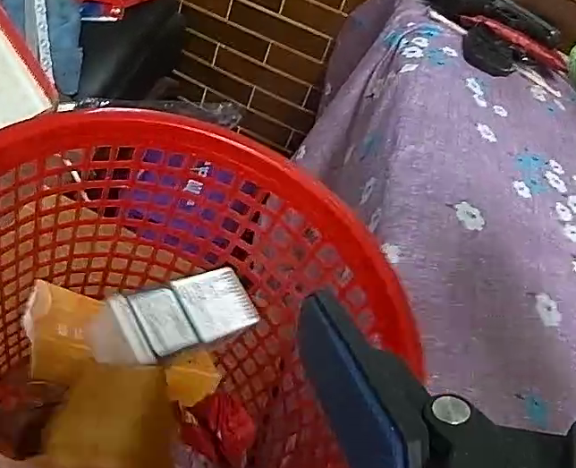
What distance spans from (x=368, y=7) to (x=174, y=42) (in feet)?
1.319

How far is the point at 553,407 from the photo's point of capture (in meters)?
0.269

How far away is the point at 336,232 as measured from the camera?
10.06 inches

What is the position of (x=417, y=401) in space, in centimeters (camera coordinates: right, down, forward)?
(2.3, 2.8, 8.8)

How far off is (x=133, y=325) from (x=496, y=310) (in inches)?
7.89

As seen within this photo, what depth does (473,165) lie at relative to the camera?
0.402 metres

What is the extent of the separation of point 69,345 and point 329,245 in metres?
0.132

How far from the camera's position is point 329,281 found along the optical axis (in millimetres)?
259

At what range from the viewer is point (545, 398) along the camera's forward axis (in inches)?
10.67

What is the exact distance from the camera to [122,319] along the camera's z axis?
0.244 metres

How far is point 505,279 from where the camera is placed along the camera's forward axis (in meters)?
0.325

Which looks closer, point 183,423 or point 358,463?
point 358,463

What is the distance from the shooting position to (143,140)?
243mm

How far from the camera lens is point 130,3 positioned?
0.836m

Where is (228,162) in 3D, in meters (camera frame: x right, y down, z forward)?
(-0.028, -0.034, 0.258)

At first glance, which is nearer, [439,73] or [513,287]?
[513,287]

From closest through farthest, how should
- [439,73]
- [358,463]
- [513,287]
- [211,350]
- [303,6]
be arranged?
[358,463]
[211,350]
[513,287]
[439,73]
[303,6]

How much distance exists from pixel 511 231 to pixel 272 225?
0.624ft

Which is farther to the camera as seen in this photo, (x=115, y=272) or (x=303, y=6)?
(x=303, y=6)

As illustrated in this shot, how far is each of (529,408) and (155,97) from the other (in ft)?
2.899

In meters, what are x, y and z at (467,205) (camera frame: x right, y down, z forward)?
(0.122, -0.015, 0.358)

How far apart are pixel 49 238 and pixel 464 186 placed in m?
0.275

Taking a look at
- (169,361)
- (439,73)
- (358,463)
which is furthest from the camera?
(439,73)
